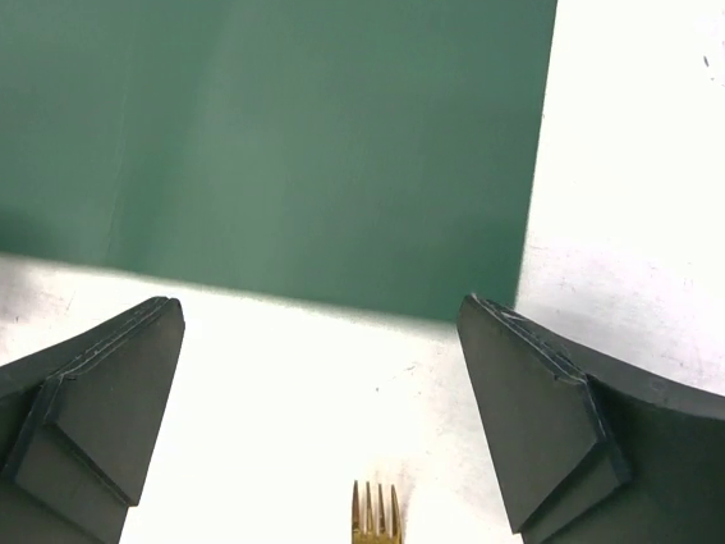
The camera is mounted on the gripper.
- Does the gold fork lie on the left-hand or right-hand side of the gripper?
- right
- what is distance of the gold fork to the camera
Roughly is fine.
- roughly 23 cm
